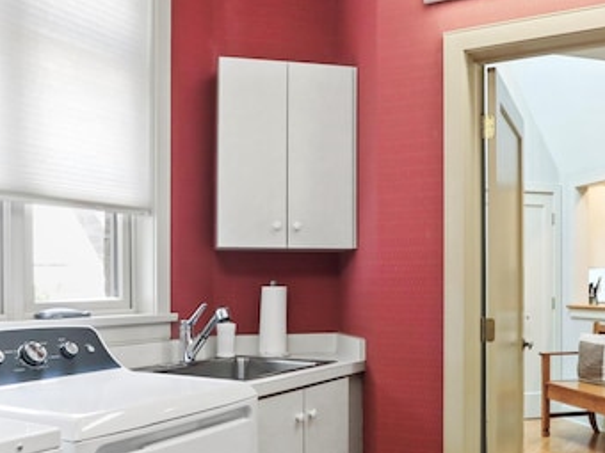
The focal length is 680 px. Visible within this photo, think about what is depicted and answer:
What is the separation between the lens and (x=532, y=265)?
241 inches

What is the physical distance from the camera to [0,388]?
5.84ft

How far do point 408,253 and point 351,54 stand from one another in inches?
37.0

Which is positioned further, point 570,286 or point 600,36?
point 570,286

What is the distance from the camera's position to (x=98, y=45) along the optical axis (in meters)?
2.52

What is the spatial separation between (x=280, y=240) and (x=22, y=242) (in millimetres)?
913

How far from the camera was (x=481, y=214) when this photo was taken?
2.42 metres

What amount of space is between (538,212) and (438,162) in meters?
4.27

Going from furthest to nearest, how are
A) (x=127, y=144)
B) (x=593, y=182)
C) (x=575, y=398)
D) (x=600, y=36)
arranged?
(x=593, y=182) → (x=575, y=398) → (x=127, y=144) → (x=600, y=36)

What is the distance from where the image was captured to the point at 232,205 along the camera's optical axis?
8.76 ft

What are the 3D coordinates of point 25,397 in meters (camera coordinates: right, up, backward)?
(-0.67, -0.42, -1.68)

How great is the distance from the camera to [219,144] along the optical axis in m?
2.67

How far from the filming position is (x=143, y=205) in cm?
261

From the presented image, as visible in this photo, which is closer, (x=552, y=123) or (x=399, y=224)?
(x=399, y=224)

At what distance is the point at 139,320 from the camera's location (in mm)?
2517

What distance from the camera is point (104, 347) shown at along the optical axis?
216 cm

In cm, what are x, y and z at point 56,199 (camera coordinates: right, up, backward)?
(-81, 8, -233)

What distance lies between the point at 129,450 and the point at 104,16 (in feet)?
5.39

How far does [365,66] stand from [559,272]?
13.8ft

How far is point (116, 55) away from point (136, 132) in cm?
28

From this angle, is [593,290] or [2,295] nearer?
[2,295]

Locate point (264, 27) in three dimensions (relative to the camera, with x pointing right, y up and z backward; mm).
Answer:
(-158, 857, -3026)

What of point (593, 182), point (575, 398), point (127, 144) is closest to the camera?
point (127, 144)
